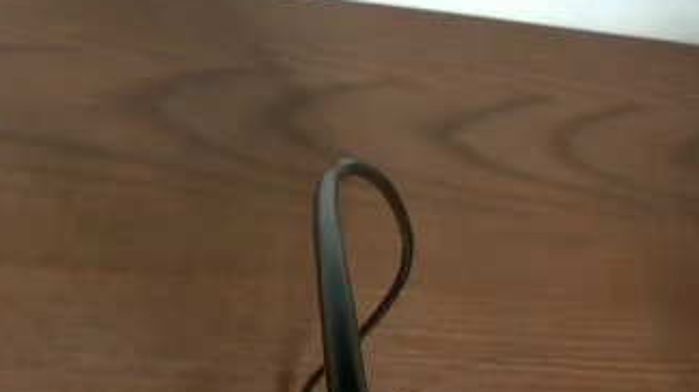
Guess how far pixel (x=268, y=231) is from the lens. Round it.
43 centimetres
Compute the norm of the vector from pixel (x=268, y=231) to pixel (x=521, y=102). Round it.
21 centimetres
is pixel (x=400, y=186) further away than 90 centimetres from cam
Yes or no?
no
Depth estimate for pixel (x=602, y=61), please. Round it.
54 centimetres
